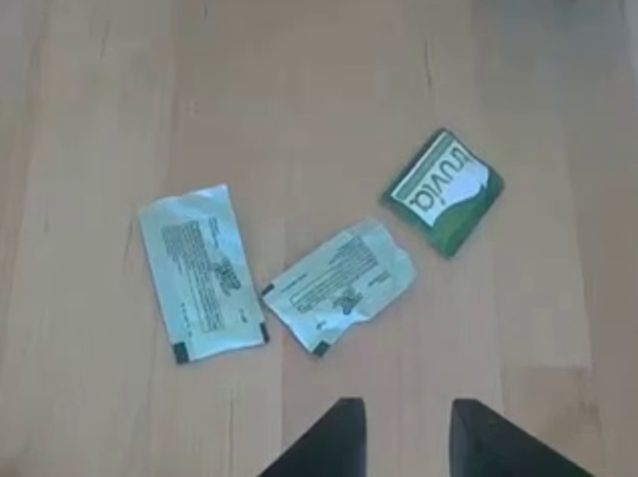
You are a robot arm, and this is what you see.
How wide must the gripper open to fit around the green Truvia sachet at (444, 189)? I'd estimate 3.8 centimetres.
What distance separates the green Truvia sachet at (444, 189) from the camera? Somewhere near 28.3 centimetres.
